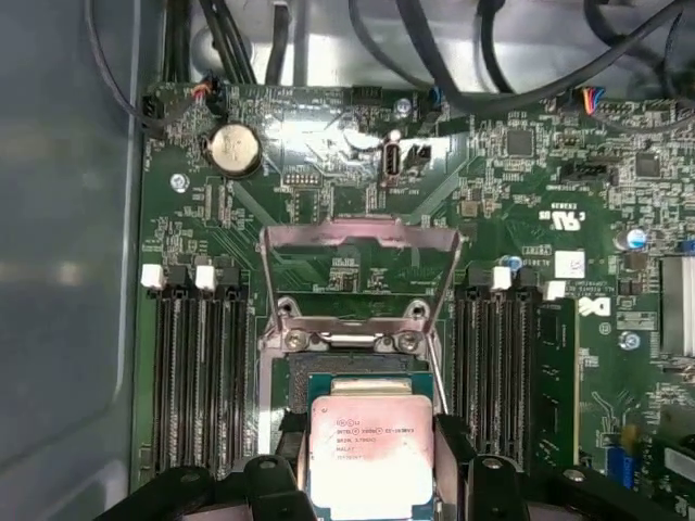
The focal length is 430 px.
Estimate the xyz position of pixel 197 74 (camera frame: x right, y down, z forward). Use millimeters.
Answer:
(-70, -91, 203)

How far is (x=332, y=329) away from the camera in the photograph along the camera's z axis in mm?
178

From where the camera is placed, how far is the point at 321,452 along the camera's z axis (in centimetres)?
15.1

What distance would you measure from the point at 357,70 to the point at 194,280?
0.12m

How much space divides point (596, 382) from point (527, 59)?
0.503 feet

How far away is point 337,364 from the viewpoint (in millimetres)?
176

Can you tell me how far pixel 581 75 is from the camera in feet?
0.59

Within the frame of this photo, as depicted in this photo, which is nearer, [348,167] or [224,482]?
[224,482]

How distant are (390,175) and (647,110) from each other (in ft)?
0.41

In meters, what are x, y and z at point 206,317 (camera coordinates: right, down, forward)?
(-0.058, 0.021, 0.179)

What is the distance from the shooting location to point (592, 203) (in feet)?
0.62

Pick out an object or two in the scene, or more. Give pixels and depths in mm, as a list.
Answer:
- cpu [368, 448]: 151 mm
- open motherboard socket [299, 380]: 178 mm

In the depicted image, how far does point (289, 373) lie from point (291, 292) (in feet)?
0.11

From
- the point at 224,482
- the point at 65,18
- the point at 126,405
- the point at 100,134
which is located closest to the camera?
the point at 224,482

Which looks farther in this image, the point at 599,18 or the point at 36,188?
the point at 599,18

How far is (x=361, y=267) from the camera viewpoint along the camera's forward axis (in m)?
0.18

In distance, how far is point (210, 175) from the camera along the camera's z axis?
7.25 inches

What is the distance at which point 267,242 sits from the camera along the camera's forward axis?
0.429 ft
